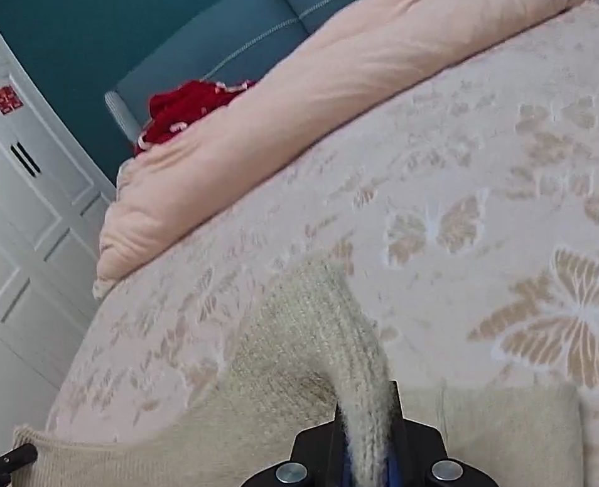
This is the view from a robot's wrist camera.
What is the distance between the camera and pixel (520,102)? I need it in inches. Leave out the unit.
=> 20.8
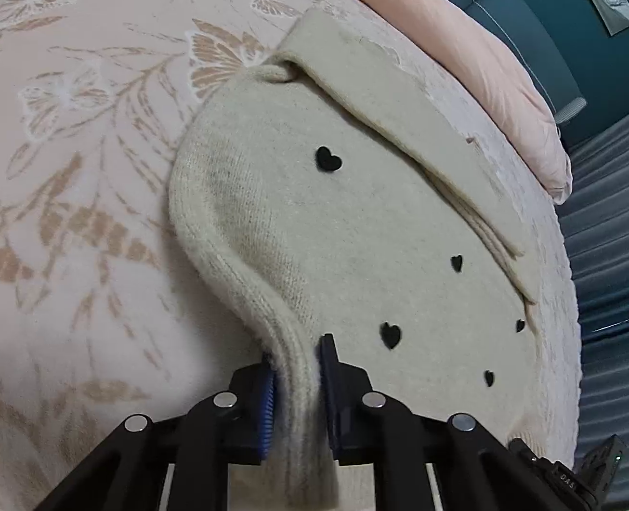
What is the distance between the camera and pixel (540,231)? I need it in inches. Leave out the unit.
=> 28.4
